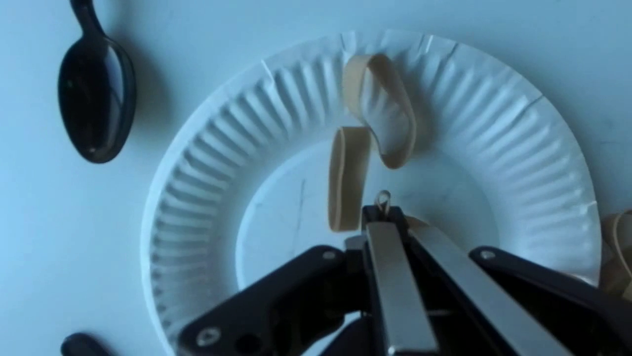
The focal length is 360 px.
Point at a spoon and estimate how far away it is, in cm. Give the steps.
Pixel: (97, 82)
Edges: (58, 81), (135, 81)
Apparent span = 135 - 58 = 77 px
Actual span: about 3.2 cm
Distance = focal length * actual span / apparent span = 360 * 3.2 / 77 = 15.0 cm
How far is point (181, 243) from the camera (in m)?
0.186
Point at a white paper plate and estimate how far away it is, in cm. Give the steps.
Pixel: (496, 184)
Edges: (145, 210), (576, 141)
Apparent span = sqrt((576 - 145)^2 + (210 - 141)^2) = 436 px
Actual span: about 20.7 cm
Distance = focal length * actual span / apparent span = 360 * 20.7 / 436 = 17.1 cm
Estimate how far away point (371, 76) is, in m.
0.153
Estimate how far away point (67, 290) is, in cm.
20.0
